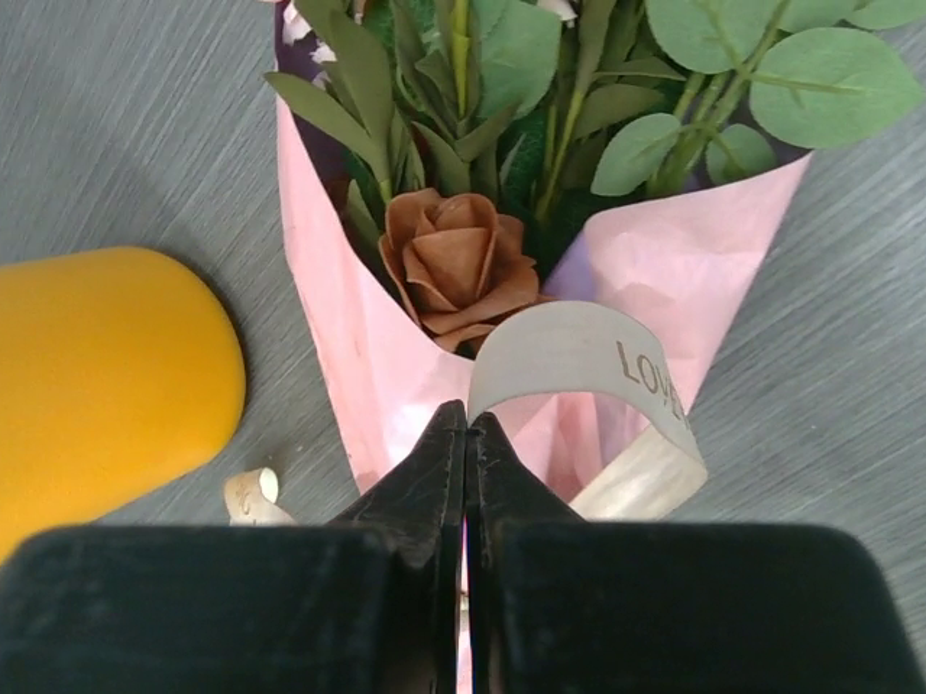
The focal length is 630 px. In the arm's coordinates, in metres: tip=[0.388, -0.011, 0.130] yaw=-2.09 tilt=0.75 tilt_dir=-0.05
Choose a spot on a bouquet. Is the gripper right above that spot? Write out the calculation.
Bouquet: at (546, 148)
Going straight down, the gripper lands at: (585, 330)
Gap right in the picture: about -0.002 m
Gap up in the picture: about 0.067 m
Picture right, in the arm's axes = (cos(yaw), sin(yaw)) = (cos(-2.09), sin(-2.09)) = (-0.496, -0.868)
Picture up, in the arm's axes = (-sin(yaw), cos(yaw)) = (0.868, -0.496)
Move = gap right * picture right + gap up * picture up = -0.002 * (-0.496, -0.868) + 0.067 * (0.868, -0.496) = (0.059, -0.031) m
Goal = tip + move = (0.388, -0.011) + (0.059, -0.031) = (0.447, -0.042) m
Distance to move = sqrt(0.059^2 + (-0.031)^2) = 0.067 m
Lined up (within 0.02 m)? 0.067 >= 0.02, so no
